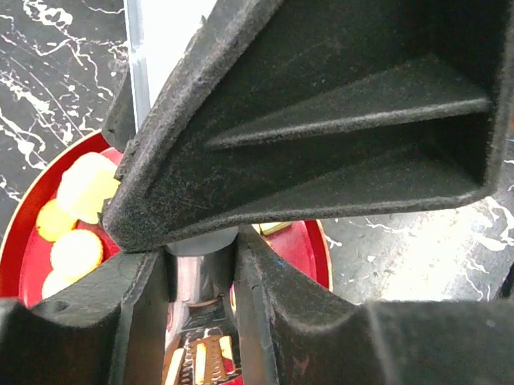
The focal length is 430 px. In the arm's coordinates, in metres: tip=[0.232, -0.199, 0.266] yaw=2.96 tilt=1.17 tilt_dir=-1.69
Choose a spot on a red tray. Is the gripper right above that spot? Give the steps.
Red tray: at (23, 269)
Spot straight below the gripper: (201, 222)
Offset right in the image ≈ -0.215 m
Offset up in the image ≈ 0.003 m
Image right, in the arm's axes = (cos(yaw), sin(yaw)) = (cos(2.96), sin(2.96)) = (-0.984, 0.181)
Image up, in the arm's axes = (-sin(yaw), cos(yaw)) = (-0.181, -0.984)
Move = offset right × image right + offset up × image up = -0.215 × (-0.984, 0.181) + 0.003 × (-0.181, -0.984) = (0.211, -0.042) m
Target = tip + move = (0.232, -0.199) + (0.211, -0.042) = (0.443, -0.241) m
Distance to move = √(0.211² + (-0.042)²) = 0.215 m
Lined up (within 0.02 m)? 0.215 ≥ 0.02, so no
